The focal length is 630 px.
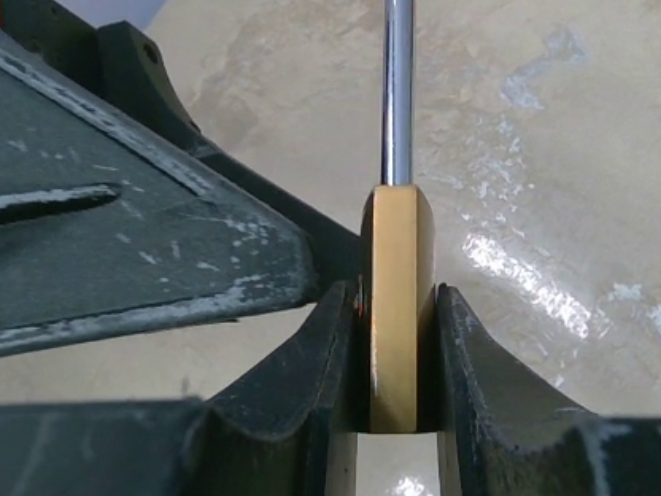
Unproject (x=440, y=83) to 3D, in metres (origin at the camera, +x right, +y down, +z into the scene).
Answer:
(0.070, -0.104, 0.389)

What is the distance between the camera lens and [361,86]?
1.381 ft

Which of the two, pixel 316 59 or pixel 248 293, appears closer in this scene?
pixel 248 293

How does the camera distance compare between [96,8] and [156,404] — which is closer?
[156,404]

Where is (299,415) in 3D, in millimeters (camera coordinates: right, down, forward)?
(-3, 20, 76)

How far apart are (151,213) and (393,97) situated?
0.172 ft

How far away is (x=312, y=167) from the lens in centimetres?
42.0

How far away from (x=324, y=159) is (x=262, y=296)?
1.052 ft

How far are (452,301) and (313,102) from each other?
332mm

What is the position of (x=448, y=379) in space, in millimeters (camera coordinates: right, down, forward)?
(17, 19, 90)

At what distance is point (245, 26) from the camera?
1.636 feet

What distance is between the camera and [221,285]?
0.105m

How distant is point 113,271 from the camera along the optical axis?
108mm

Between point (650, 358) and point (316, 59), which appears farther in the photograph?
point (316, 59)

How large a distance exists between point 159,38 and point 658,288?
0.449m

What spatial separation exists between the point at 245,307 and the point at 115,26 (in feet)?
0.472

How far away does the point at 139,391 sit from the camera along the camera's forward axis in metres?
0.437

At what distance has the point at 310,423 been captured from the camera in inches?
2.84

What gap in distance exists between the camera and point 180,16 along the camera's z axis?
544mm

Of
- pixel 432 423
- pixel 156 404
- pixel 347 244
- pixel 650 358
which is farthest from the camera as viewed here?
pixel 650 358

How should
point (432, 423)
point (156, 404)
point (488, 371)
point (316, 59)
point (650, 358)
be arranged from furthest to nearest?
1. point (316, 59)
2. point (650, 358)
3. point (432, 423)
4. point (488, 371)
5. point (156, 404)

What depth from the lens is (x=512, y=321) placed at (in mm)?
321
